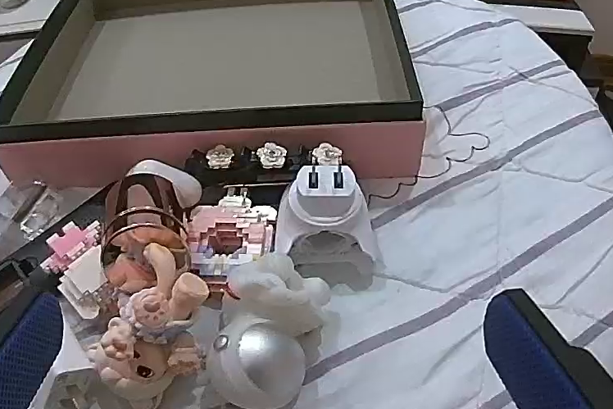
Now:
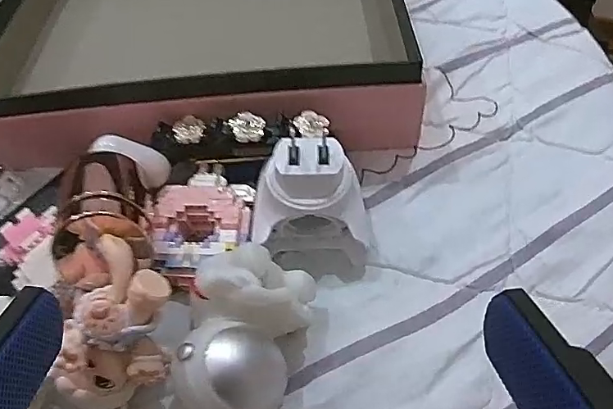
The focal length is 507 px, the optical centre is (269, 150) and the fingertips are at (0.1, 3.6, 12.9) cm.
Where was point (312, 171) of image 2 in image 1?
[329, 193]
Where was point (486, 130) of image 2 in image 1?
[478, 161]
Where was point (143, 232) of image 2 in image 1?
[183, 243]
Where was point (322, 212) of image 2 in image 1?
[337, 228]
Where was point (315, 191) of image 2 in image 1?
[331, 210]
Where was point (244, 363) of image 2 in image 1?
[271, 354]
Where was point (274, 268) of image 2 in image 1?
[295, 275]
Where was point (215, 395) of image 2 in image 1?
[247, 379]
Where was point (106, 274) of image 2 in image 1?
[150, 278]
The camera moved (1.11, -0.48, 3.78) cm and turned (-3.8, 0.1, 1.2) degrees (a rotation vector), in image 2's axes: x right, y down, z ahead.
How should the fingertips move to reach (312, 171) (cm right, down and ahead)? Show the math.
Match in image 1: (329, 193)
Lens distortion: small
Without the rotation = (329, 193) rotated by (3.8, -0.1, -1.2) degrees = (328, 158)
Shift in x = 328 - 312 = 16 px
Pixels from centre = 328 - 269 = 59 px
Depth = (focal length × move right - pixels from centre × move ahead) / shift = (507 × 1.11 - 59 × 3.78) / 16 = (562.77 - 223.02) / 16 = 339.75 / 16 = 21.2 cm
Right of the camera = (x - centre x) × depth / focal length = (312 - 269) × 21.2 / 507 = 1.8 cm
Down from the camera = (y - centre y) × depth / focal length = (171 - 150) × 21.2 / 507 = 0.9 cm
Offset = (right, down, depth) - fingertips = (1.8, 0.9, 21.2) - (0.1, 3.6, 12.9) = (1.7, -2.7, 8.3) cm
Would closing now pinch that exact spot? no
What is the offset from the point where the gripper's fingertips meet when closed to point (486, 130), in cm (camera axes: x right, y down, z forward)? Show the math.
Match in image 1: (478, 161)
Lens distortion: too large to triangulate
Depth by eye ≈ 27.1 cm
Right of the camera ≈ 12.4 cm
Down from the camera ≈ -1.1 cm
Offset = (right, down, depth) - fingertips = (12.4, -1.1, 27.1) - (0.1, 3.6, 12.9) = (12.3, -4.7, 14.2) cm
Would closing now pinch that exact spot? no
